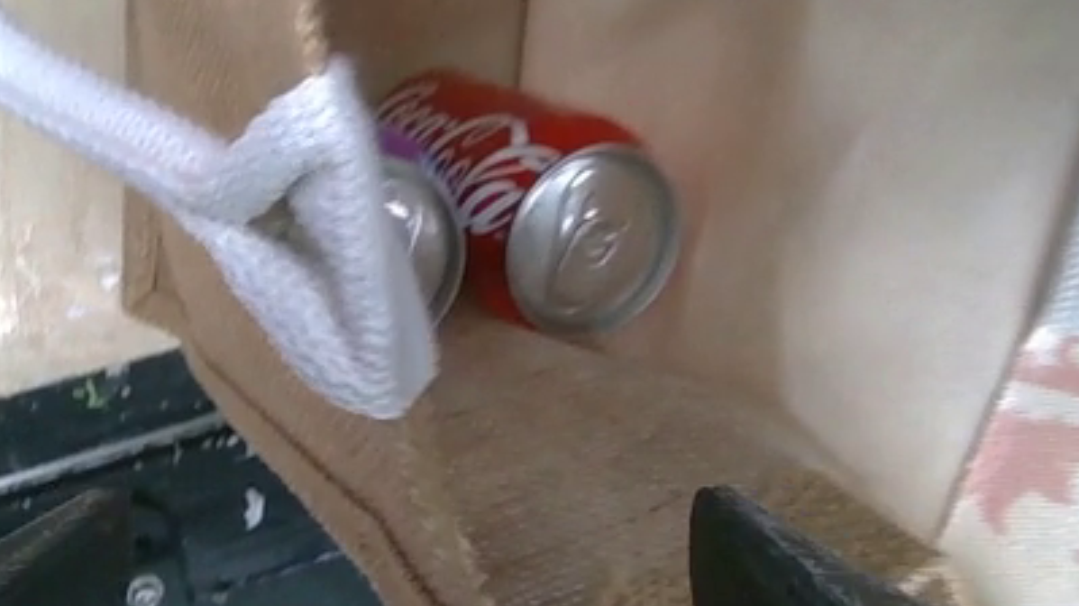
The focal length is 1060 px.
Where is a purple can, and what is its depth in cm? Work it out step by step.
Location: (420, 206)
Opposite edges: (386, 128), (456, 292)
Span in the image = √((456 - 386)² + (292 - 128)²) = 178 px
Real span ≈ 4.5 cm
Depth = focal length · real span / span in the image = 1060 · 4.5 / 178 = 26.8 cm
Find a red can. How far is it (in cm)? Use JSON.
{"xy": [566, 212], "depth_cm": 28.0}
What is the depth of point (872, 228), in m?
0.228
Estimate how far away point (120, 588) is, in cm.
14.1
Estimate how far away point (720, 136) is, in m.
0.283
